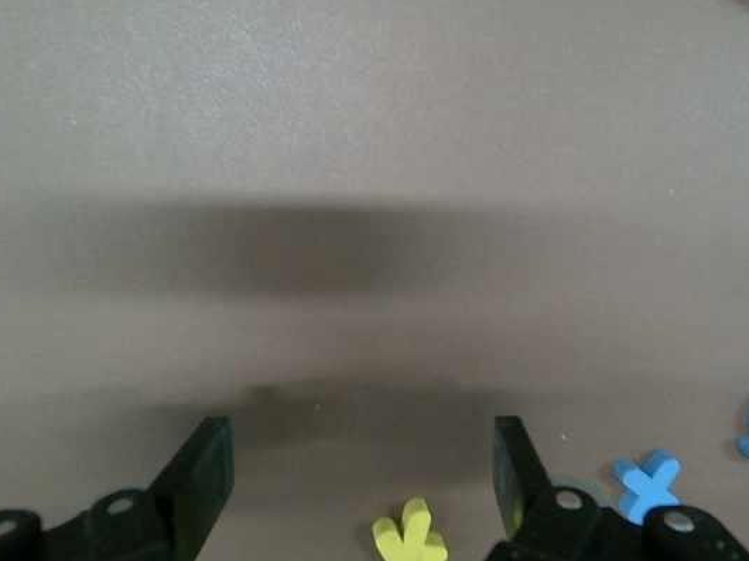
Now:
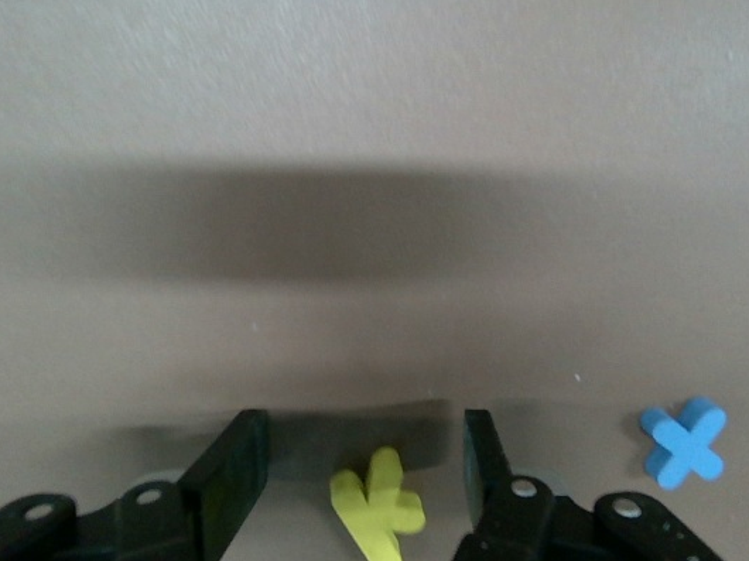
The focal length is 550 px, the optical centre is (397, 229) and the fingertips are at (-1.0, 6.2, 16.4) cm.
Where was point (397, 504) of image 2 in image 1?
[425, 543]
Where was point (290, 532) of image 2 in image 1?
out of view
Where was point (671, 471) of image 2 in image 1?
[639, 509]
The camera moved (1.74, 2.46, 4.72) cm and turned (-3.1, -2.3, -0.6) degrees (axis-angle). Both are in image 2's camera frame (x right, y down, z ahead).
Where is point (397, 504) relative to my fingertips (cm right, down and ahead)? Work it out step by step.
Match in image 1: (425, 543)
Lens distortion: small
Without the rotation = (425, 543) rotated by (3.1, 2.3, 0.6) degrees = (443, 506)
Parallax in x = 443 − 397 = 46 px
Pixels from centre = 443 − 397 = 46 px
Depth = (focal length × move right − pixels from centre × move ahead) ÷ parallax = (550 × 1.74 − 46 × 4.72) ÷ 46 = (957 − 217.12) ÷ 46 = 739.88 ÷ 46 = 16.1 cm
Right of the camera = (x − centre x) × depth ÷ focal length = (397 − 397) × 16.1 ÷ 550 = 0.0 cm
Down from the camera = (y − centre y) × depth ÷ focal length = (504 − 229) × 16.1 ÷ 550 = 8.1 cm
From the fingertips = (right, down, depth) − fingertips = (0.0, 8.1, 16.1) − (-1.0, 6.2, 16.4) = (1.0, 1.9, -0.3) cm
Between the fingers? no
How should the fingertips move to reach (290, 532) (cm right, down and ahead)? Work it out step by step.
Match in image 1: out of view, so can't triangulate
Depth ≈ 15.8 cm
Right of the camera = (x − centre x) × depth ÷ focal length = (290 − 397) × 15.8 ÷ 550 = -3.1 cm
Down from the camera = (y − centre y) × depth ÷ focal length = (532 − 229) × 15.8 ÷ 550 = 8.7 cm
From the fingertips = (right, down, depth) − fingertips = (-3.1, 8.7, 15.8) − (-1.0, 6.2, 16.4) = (-2.1, 2.5, -0.6) cm
Between the fingers? no
